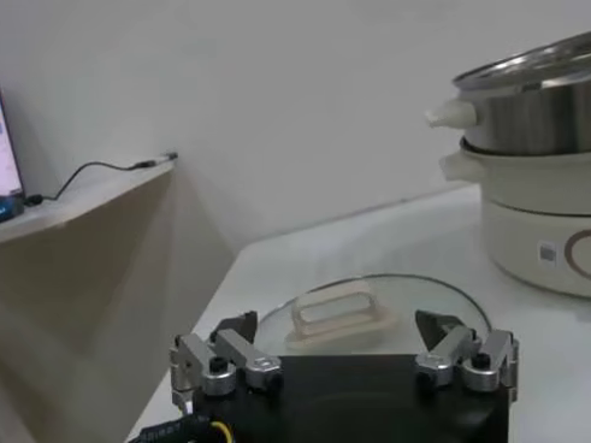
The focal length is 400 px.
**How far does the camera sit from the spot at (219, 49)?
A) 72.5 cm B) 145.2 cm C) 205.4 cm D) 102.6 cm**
A) 72.5 cm

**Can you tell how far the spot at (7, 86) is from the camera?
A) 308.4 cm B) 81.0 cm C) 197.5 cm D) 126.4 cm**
B) 81.0 cm

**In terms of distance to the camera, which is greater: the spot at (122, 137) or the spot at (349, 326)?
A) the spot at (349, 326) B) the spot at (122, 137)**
B) the spot at (122, 137)

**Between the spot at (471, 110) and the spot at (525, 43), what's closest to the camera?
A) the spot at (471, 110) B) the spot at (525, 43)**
A) the spot at (471, 110)

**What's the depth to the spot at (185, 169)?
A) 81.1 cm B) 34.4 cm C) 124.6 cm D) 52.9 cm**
A) 81.1 cm

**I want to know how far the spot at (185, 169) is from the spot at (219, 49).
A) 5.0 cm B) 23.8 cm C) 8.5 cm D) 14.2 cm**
B) 23.8 cm

